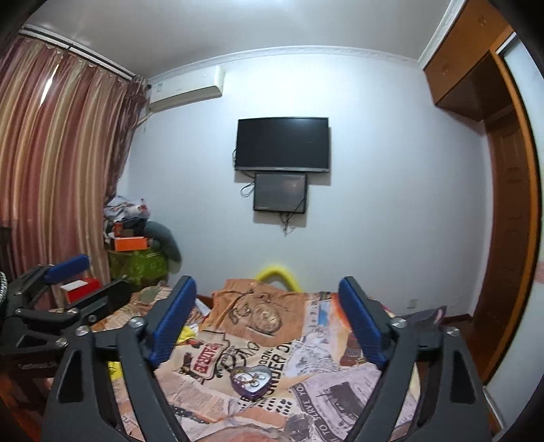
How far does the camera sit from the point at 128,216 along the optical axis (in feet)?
5.064

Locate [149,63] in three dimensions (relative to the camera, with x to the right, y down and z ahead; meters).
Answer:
(-1.233, -1.720, 1.489)

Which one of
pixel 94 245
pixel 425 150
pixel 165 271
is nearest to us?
pixel 425 150

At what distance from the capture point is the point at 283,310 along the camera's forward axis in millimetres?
847

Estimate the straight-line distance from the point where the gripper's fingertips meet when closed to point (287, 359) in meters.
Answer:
0.511

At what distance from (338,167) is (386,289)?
1.053m

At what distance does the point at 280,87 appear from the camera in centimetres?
152.9

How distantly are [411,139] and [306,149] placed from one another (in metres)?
0.928

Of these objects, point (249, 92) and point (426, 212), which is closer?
point (426, 212)

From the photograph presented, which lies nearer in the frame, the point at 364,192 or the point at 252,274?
the point at 364,192

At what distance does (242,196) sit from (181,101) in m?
1.208

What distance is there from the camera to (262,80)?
1.558 m

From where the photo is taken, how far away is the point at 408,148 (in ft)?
4.365

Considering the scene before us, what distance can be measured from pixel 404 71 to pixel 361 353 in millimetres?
2225

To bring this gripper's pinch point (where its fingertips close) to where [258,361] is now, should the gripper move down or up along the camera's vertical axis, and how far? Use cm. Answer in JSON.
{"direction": "down", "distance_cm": 33.7}

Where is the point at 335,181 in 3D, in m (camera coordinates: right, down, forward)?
(0.527, -0.327, 1.496)

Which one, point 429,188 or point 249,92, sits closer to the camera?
point 429,188

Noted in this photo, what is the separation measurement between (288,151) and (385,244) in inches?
40.46

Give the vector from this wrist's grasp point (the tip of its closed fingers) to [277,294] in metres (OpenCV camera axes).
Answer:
(0.059, 0.288, 0.814)

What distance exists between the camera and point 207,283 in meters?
1.791

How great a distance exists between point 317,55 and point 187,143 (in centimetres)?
149.1

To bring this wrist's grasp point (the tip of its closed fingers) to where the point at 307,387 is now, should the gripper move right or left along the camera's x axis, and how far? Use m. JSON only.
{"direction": "right", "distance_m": 0.092}

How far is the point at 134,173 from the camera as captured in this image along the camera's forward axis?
76.12 inches

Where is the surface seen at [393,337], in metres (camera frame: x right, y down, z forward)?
(0.061, 0.054, 0.076)

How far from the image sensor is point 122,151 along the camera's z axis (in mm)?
1779

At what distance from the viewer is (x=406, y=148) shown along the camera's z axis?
1335mm

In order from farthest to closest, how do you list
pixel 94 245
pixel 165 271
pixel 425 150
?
1. pixel 165 271
2. pixel 94 245
3. pixel 425 150
